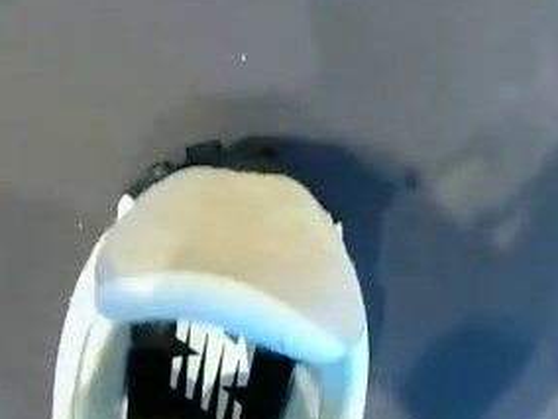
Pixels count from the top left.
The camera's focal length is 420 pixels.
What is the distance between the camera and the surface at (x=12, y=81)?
~6.4 inches
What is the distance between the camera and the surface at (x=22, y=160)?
~6.4 inches
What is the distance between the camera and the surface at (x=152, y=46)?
~6.7 inches
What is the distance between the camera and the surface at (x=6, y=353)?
~6.4 inches
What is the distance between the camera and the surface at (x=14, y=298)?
~6.4 inches
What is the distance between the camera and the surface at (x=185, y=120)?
~6.8 inches
